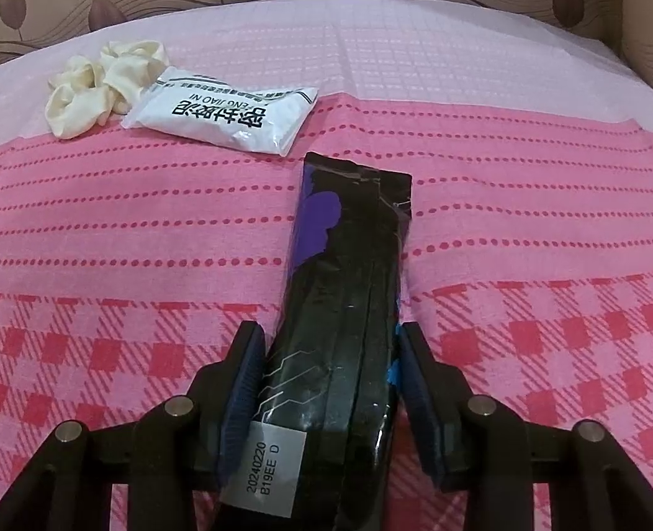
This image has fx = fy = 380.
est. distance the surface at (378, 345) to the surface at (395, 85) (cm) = 18
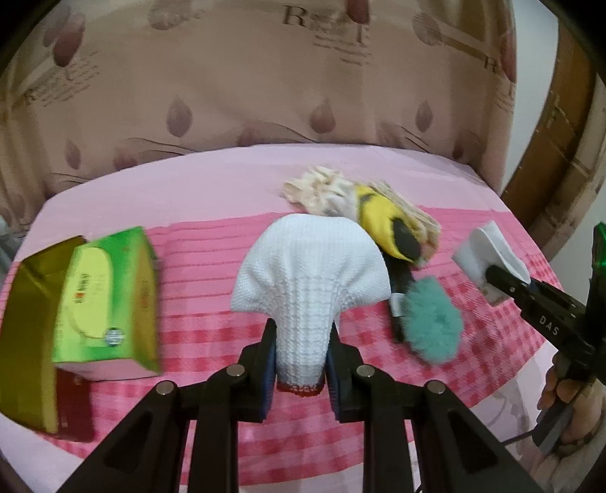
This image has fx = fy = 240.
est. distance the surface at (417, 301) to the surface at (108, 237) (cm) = 30
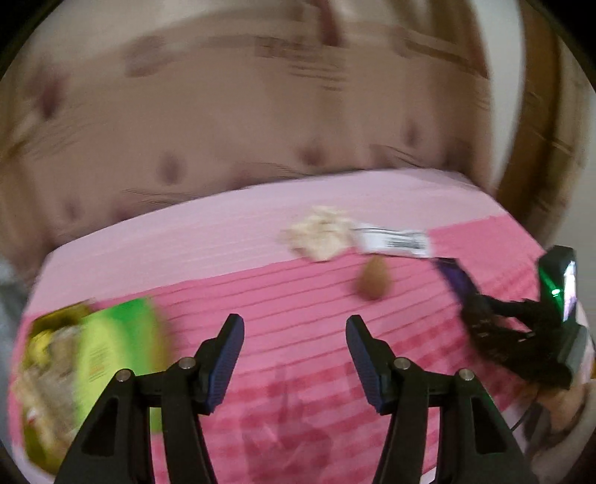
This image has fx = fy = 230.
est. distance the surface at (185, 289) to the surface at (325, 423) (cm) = 22
